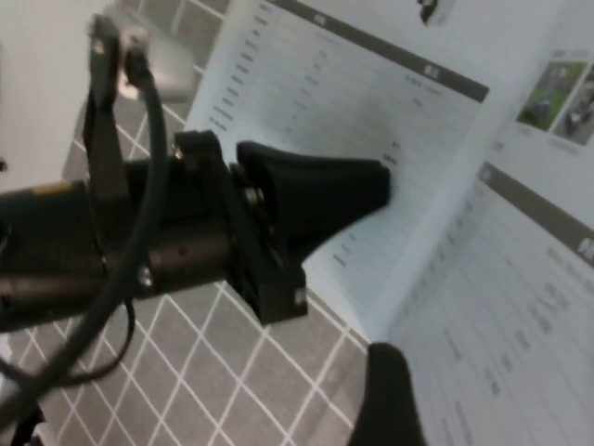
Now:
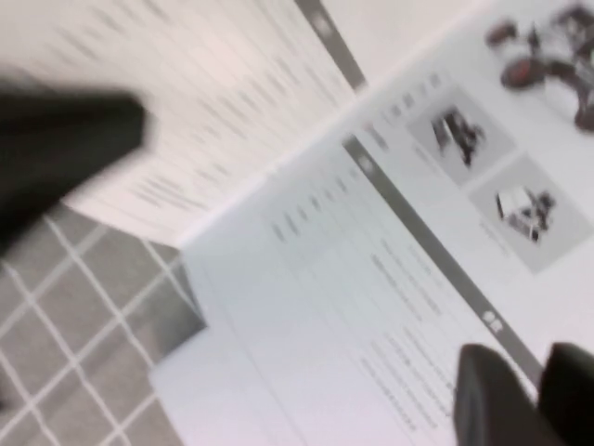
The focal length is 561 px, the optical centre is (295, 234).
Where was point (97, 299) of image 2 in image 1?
[293, 372]
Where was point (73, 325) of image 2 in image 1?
[279, 400]
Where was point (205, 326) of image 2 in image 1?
hidden
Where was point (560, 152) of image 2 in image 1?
out of view
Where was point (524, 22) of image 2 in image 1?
out of view
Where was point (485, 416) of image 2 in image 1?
on the gripper
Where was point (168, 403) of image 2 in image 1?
out of view
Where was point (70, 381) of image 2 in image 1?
out of view
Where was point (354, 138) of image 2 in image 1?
[490, 157]
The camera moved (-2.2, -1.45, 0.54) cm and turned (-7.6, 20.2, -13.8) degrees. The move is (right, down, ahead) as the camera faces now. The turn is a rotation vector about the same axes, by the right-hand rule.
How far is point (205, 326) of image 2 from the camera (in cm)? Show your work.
Match in image 1: hidden, so can't triangulate
Depth by eye ≈ 29.3 cm
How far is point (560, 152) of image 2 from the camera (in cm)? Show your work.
Match in image 1: out of view, so can't triangulate
Depth by eye ≈ 23.7 cm
